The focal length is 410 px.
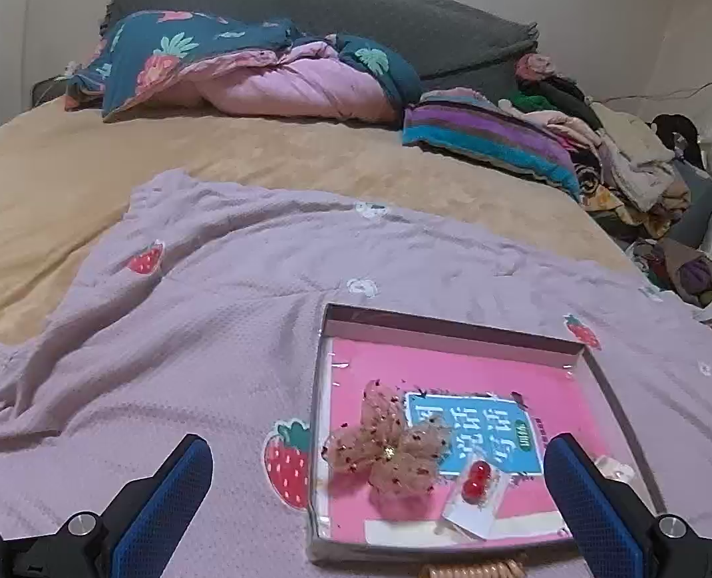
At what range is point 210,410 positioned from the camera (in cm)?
28.6

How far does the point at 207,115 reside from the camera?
1066 millimetres

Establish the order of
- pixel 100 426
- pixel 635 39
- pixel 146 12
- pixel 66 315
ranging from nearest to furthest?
pixel 100 426
pixel 66 315
pixel 146 12
pixel 635 39

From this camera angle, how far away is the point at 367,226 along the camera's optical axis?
0.592 m

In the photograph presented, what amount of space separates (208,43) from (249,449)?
3.657 feet

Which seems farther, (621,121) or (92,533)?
(621,121)

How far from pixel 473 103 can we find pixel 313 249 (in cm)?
96.1

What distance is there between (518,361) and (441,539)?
23.6cm

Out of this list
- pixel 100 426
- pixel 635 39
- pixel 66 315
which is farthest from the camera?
pixel 635 39

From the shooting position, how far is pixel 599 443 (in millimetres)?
340

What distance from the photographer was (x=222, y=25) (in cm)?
103.9

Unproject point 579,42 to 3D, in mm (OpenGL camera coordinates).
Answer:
(1194, 1400, -1717)

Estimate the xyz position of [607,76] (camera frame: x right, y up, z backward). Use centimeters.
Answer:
(139.6, 125.6, -178.6)

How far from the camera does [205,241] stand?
46.9 cm

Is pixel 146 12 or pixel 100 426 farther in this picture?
pixel 146 12

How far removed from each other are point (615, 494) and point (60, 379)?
35.4 centimetres

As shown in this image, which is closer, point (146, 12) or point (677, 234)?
point (146, 12)

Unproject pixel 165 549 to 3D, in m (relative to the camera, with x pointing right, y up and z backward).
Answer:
(-0.044, -0.057, -0.071)

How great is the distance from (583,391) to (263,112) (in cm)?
108.1

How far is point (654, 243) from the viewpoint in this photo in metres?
1.494

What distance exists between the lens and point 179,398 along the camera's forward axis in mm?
287

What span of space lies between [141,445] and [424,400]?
0.782ft

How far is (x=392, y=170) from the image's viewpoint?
88.7cm
